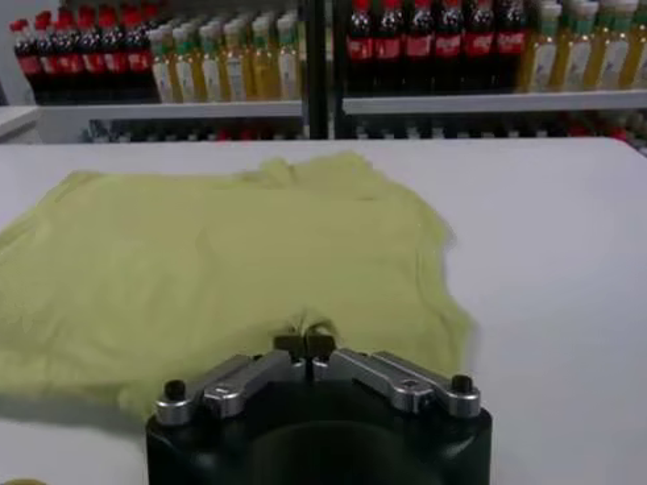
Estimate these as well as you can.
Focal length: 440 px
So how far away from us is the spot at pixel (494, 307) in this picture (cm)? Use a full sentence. The range from the camera to the spot at pixel (494, 307) is 37.6 cm.
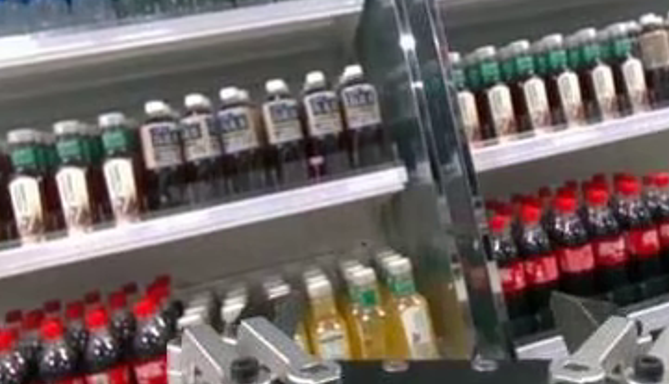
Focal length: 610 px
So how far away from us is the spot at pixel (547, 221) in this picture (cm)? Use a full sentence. The range from the camera to the spot at pixel (547, 221) is 113.1 cm.
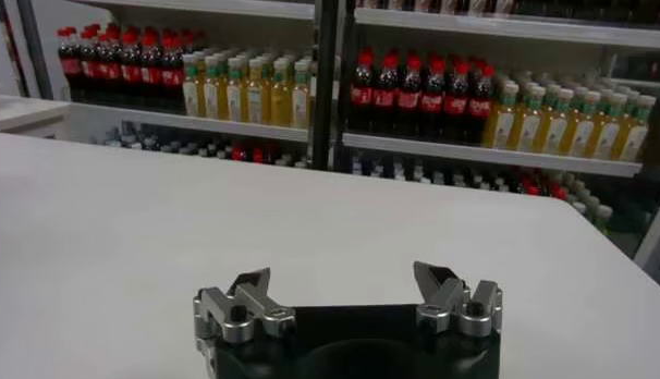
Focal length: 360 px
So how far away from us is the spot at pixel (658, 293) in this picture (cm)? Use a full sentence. The range from the camera to the spot at pixel (658, 293) is 40.3 cm.
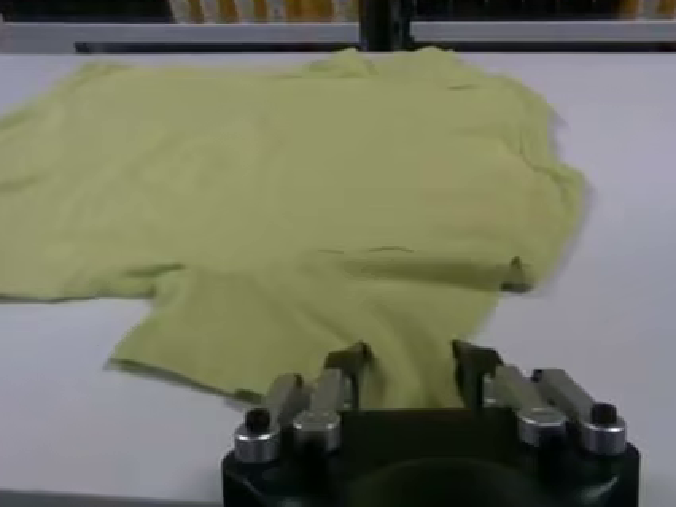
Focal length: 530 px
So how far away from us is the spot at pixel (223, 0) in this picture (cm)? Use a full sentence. The range from the camera to the spot at pixel (223, 0) is 116.7 cm.
